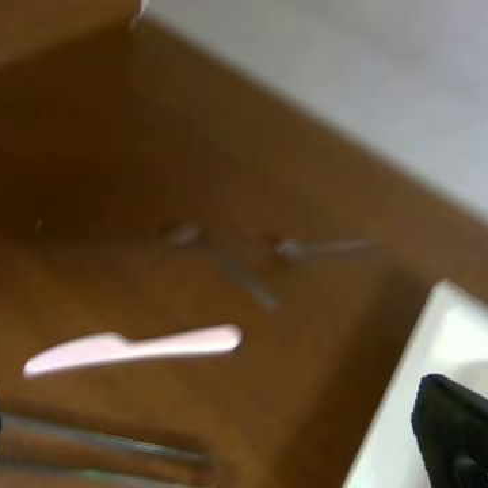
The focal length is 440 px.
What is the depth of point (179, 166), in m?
0.505
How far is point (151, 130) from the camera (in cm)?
53.2
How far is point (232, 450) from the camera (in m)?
0.332
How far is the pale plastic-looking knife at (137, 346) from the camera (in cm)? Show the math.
Physical size: about 17.5 cm
Opposite edges: (28, 360), (241, 334)
Size in the image = sqrt((241 - 28)^2 + (360 - 334)^2) = 215 px
Distance from the camera = focal length * physical size / size in the image = 440 * 17.5 / 215 = 35.8 cm
